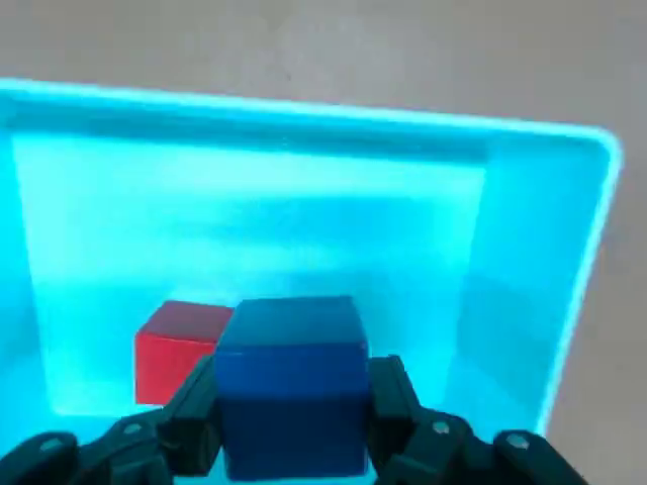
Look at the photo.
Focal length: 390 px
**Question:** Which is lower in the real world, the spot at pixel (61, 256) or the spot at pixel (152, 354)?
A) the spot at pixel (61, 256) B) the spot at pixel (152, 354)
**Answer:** A

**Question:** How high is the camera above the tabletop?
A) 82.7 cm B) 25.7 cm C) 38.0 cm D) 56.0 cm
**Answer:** B

